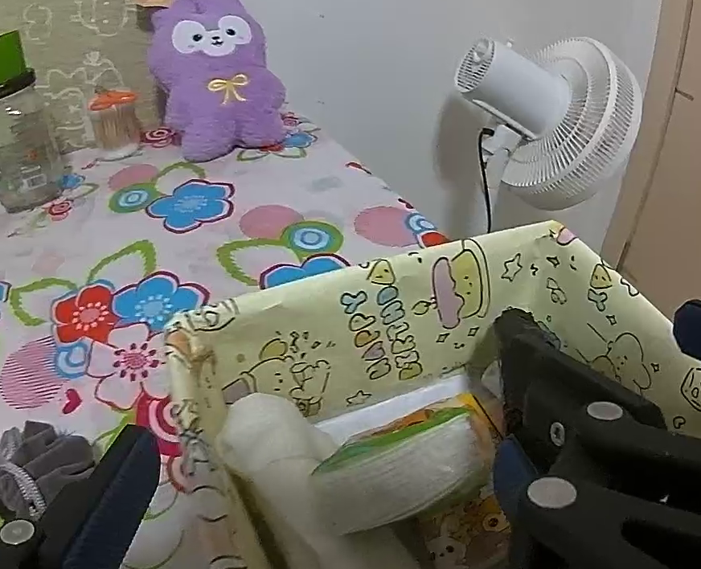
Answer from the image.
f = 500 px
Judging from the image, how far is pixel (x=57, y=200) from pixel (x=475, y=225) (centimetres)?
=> 80.6 centimetres
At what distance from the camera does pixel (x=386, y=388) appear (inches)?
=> 9.5 inches
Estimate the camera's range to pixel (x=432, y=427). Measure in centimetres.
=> 13.7 centimetres
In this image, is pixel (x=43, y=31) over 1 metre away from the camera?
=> Nope
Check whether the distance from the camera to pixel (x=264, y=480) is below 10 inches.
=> Yep
